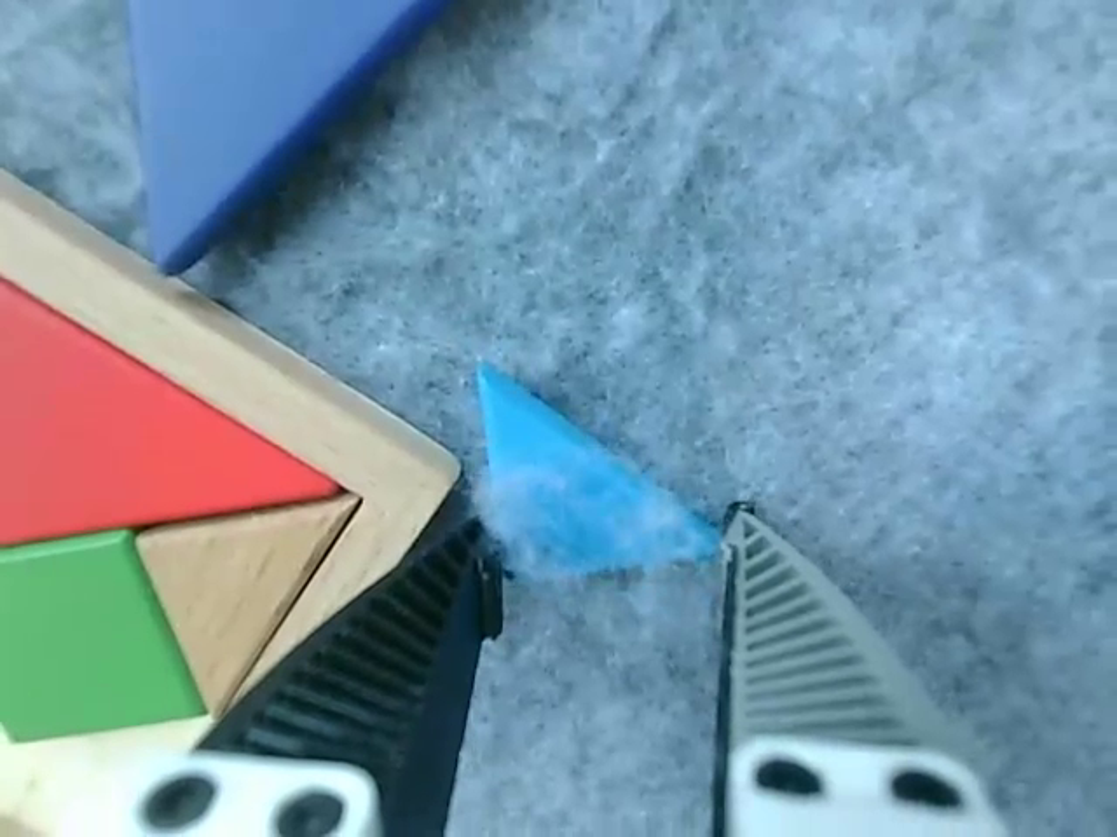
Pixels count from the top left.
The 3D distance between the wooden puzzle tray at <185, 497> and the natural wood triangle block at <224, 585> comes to 15 millimeters.
